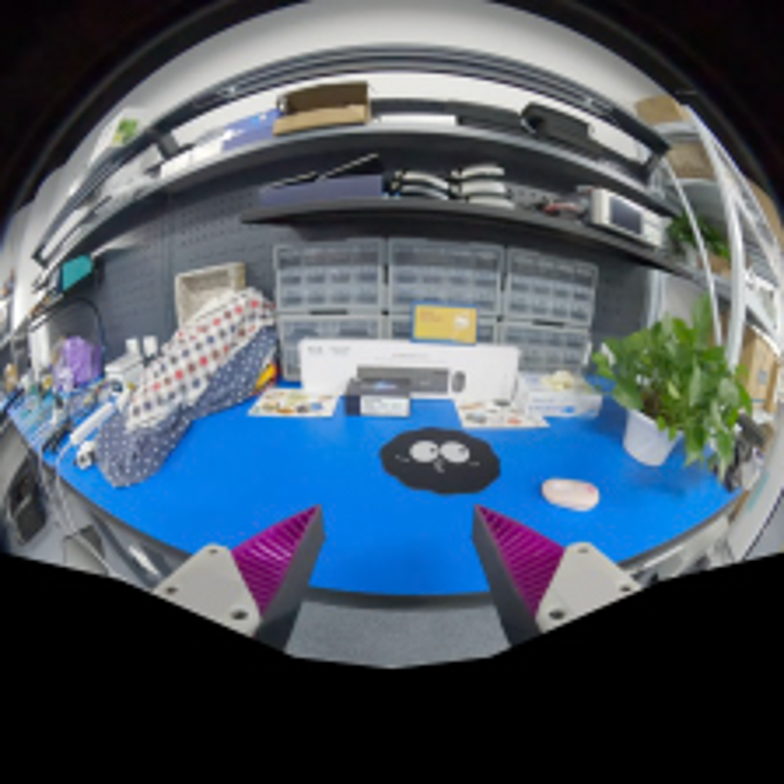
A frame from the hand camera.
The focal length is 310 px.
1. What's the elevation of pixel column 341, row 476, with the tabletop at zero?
0 mm
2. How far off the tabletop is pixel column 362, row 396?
48 mm
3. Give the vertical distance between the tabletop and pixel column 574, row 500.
20 mm
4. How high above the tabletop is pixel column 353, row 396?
47 mm
